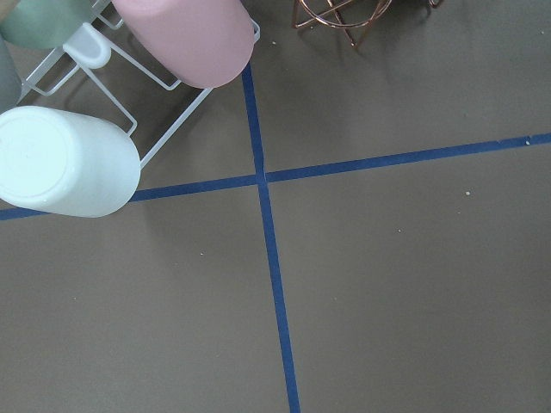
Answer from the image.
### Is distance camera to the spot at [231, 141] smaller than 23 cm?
no

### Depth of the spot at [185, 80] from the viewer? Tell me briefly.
Looks like 31.2 cm.

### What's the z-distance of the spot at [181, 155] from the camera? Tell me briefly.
Looks like 38.1 cm.

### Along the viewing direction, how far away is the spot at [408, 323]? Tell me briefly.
38.7 cm, roughly.

